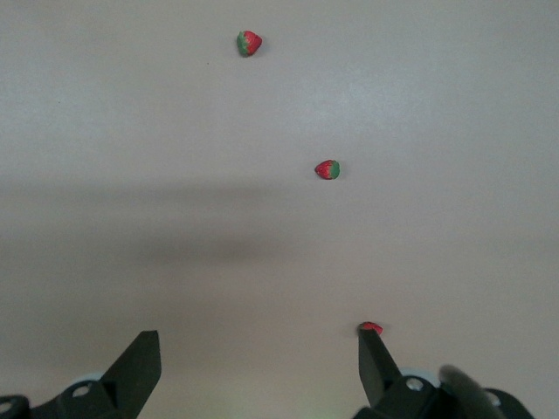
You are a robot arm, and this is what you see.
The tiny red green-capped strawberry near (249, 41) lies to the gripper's left.
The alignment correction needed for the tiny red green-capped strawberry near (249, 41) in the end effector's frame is 3.3 cm to the left and 26.6 cm up.
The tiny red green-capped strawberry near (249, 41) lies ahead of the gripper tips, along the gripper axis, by 35.6 cm.
